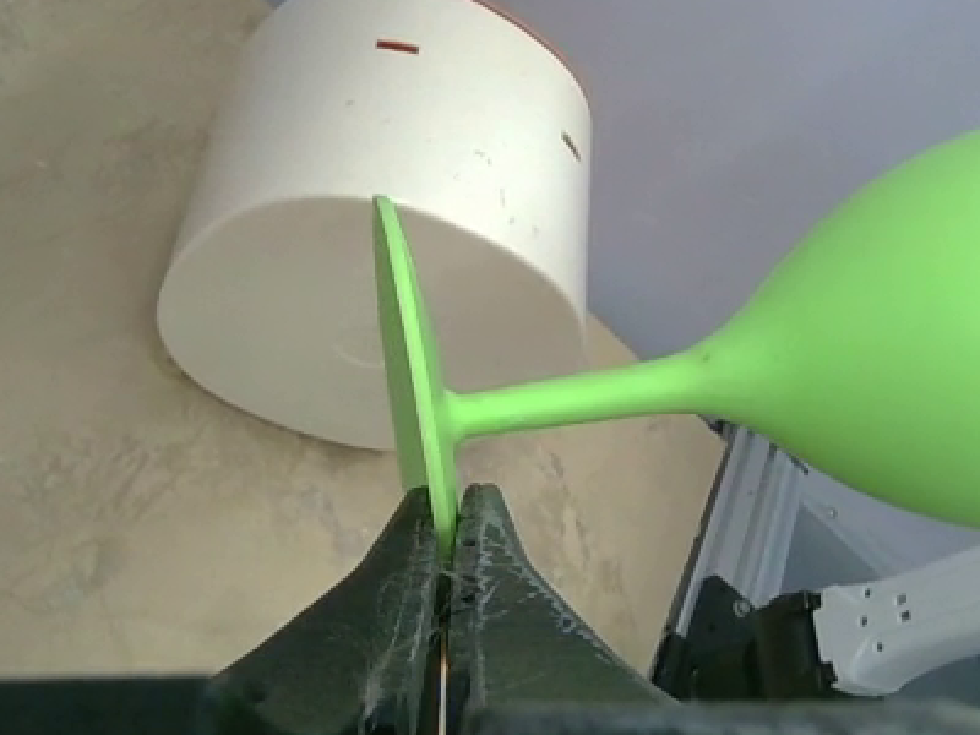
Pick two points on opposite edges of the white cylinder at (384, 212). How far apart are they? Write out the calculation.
True size ≈ 20.7 cm
Opposite edges: (207, 155), (584, 277)
Size in pixels = √((584 − 207)² + (277 − 155)²) = 396 px
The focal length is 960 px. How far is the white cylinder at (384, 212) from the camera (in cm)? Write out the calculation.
Distance = focal length × true size / size in pixels = 960 × 20.7 / 396 = 50.2 cm
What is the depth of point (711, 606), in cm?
77.6
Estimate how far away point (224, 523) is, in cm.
57.7
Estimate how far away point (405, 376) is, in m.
0.145
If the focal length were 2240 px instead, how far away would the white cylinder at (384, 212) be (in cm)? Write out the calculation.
Distance = focal length × true size / size in pixels = 2240 × 20.7 / 396 = 117.1 cm
